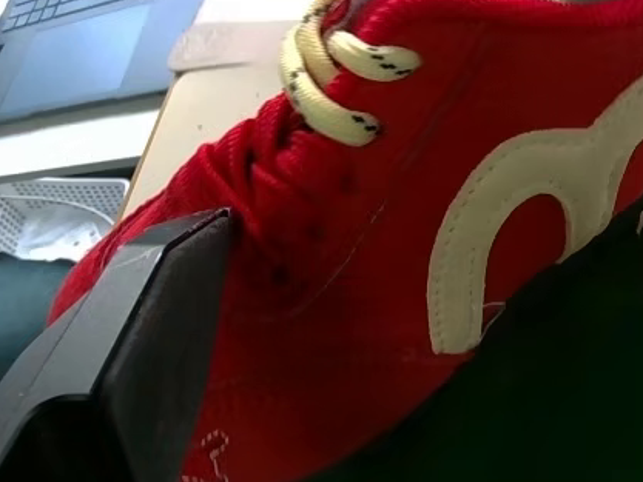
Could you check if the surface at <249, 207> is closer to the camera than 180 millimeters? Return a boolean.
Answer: true
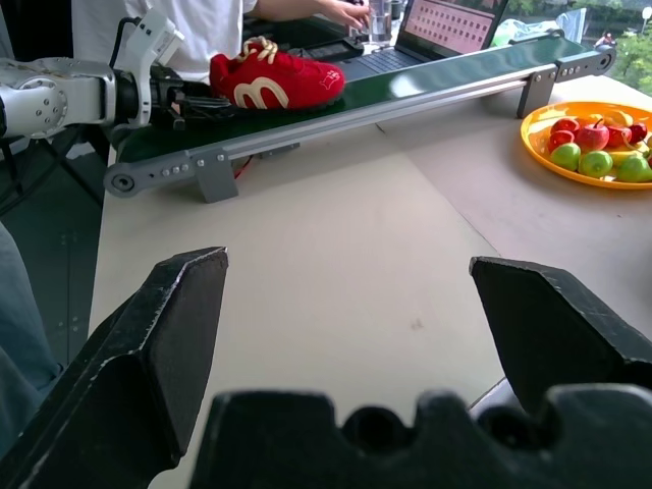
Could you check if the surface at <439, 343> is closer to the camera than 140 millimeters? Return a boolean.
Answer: false
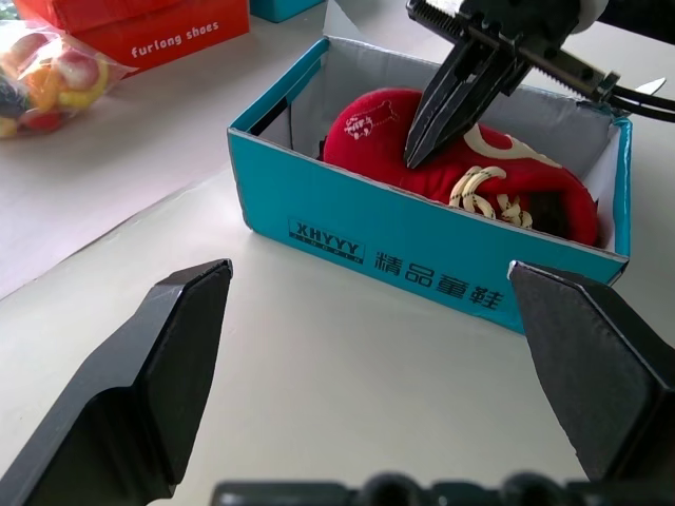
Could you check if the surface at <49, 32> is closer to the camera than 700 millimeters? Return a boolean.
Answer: true
